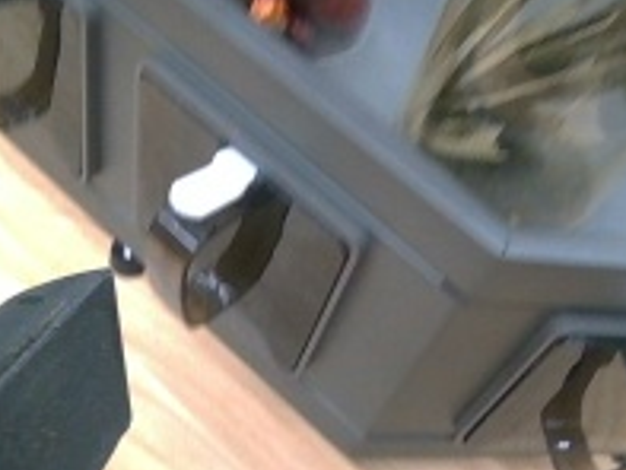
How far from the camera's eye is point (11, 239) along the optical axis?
29.9 centimetres

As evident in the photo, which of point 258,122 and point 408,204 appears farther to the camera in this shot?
point 258,122

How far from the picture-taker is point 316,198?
18.0 centimetres

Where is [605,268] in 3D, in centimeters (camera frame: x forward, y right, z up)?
(15.9, 7.0, -0.8)

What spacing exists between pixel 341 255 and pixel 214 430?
12.0 centimetres

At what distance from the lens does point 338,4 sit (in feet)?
0.651

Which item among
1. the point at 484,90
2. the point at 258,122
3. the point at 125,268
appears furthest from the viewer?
the point at 125,268

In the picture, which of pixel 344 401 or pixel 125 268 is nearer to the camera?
pixel 344 401

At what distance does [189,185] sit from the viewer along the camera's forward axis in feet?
0.613

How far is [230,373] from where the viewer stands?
28.4cm

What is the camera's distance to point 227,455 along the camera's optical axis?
0.264 metres

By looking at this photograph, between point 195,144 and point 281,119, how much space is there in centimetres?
3.5

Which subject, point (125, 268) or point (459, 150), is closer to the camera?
point (459, 150)

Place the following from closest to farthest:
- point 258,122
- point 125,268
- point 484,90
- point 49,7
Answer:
point 484,90, point 258,122, point 49,7, point 125,268

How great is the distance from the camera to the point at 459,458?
280 millimetres

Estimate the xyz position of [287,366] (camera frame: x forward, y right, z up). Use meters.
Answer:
(0.236, -0.008, -0.045)

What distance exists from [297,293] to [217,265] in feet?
0.081

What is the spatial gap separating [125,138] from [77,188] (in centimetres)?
6.1

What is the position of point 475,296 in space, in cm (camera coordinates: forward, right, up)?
(16.6, 4.0, -1.5)

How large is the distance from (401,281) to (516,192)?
0.037 m

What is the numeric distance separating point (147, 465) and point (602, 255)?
0.180 meters

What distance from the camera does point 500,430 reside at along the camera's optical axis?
23.2 cm

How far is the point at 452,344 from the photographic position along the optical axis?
0.185 m
